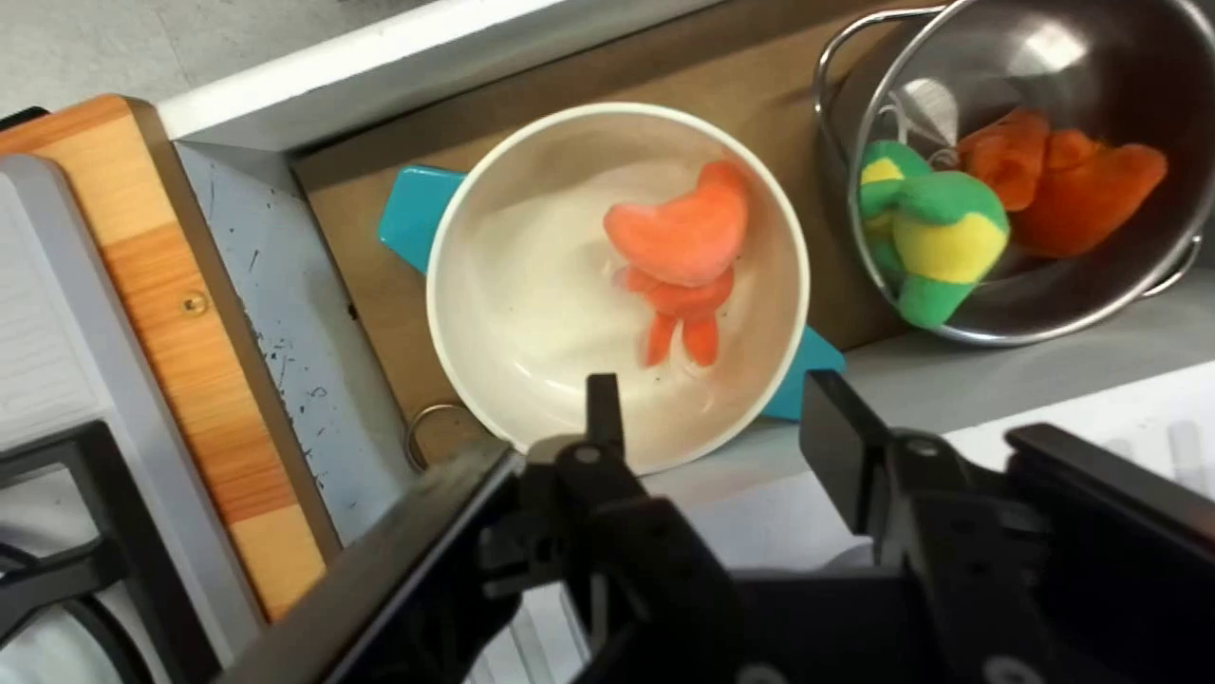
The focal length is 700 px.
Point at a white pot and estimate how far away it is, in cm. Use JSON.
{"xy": [531, 314], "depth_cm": 27.5}
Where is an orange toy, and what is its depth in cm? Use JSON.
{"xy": [1083, 209], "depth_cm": 24.2}
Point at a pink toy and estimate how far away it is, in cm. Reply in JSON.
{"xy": [684, 237], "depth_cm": 23.5}
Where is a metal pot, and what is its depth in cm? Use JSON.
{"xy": [1139, 96], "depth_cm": 23.2}
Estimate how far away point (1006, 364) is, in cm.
23.8
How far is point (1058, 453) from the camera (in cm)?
11.4
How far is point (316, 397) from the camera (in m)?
0.240
